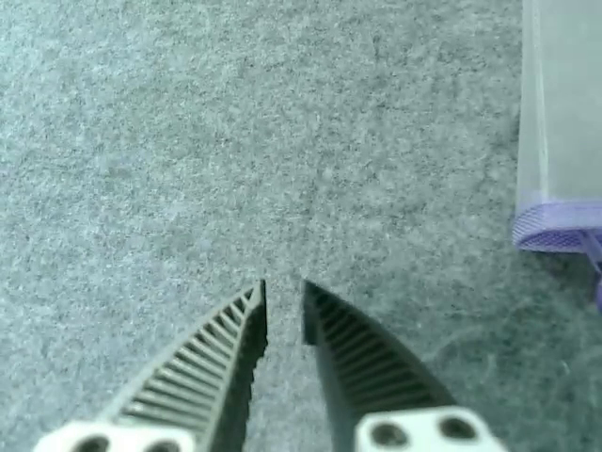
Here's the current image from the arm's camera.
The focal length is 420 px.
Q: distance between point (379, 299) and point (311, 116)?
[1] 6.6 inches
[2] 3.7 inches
[2]
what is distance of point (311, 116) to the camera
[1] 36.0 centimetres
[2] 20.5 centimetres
[2]
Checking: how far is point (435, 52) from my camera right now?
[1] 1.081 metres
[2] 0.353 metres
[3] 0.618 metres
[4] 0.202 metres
[4]
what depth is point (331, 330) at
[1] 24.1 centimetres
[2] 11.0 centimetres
[2]
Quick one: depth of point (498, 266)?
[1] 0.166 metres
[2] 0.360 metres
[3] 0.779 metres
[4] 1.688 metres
[1]
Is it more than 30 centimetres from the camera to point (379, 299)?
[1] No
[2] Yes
[1]
